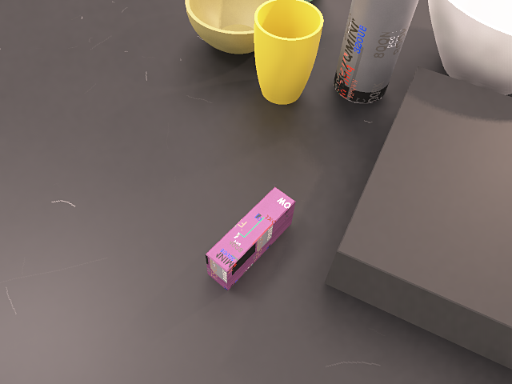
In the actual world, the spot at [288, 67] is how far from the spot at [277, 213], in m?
0.140
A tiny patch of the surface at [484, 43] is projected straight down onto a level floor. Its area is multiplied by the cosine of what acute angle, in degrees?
69
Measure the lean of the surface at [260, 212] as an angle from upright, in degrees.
90
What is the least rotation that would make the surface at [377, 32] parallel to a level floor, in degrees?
90
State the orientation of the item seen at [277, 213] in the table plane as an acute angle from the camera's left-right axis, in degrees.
49
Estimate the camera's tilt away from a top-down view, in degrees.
34
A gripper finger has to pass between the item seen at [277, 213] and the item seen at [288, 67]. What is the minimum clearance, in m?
0.115
